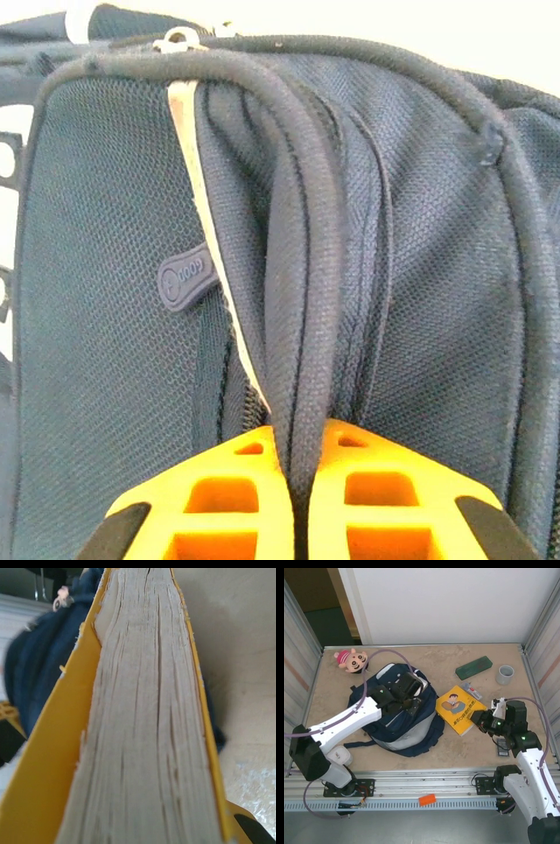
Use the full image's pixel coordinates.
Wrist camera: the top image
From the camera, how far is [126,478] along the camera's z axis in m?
0.120

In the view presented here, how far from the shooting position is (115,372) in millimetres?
120

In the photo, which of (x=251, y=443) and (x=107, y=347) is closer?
(x=251, y=443)

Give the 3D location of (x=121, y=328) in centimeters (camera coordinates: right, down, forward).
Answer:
(-4.0, 1.2, 11.8)

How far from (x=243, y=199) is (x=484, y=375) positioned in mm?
62

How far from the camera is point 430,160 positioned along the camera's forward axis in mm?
98

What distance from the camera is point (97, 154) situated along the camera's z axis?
118mm

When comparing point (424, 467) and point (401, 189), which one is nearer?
point (424, 467)

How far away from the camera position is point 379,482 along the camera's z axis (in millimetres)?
71

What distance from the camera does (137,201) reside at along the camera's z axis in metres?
0.114

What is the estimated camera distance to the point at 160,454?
0.115 meters

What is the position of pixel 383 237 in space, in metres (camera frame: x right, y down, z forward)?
(0.021, -0.009, 0.094)

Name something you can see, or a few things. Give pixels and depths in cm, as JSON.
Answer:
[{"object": "backpack", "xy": [310, 292], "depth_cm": 7.5}]

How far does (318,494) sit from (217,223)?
54 millimetres

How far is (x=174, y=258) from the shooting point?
11.2 centimetres

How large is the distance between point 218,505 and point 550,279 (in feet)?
0.246

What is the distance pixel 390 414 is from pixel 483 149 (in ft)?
0.202
